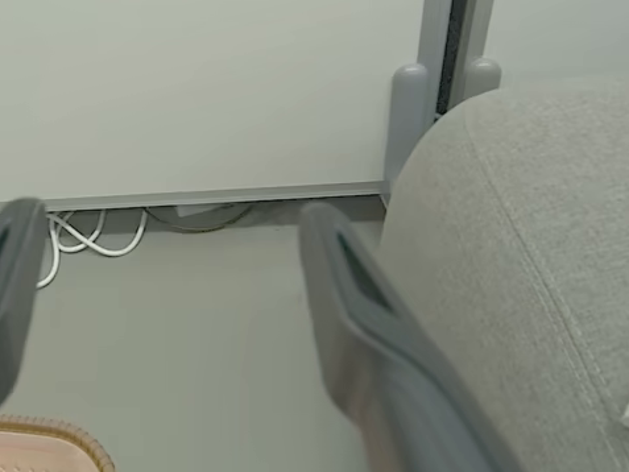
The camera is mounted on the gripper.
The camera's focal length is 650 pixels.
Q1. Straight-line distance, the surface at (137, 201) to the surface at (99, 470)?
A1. 17.9 inches

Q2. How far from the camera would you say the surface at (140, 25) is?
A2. 27.1 inches

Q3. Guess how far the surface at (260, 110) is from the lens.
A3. 30.7 inches

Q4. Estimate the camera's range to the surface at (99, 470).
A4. 17.7 inches

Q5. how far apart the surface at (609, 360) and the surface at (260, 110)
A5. 21.7 inches

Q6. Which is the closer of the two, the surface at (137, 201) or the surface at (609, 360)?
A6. the surface at (609, 360)

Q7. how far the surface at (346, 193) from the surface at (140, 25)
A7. 13.8 inches

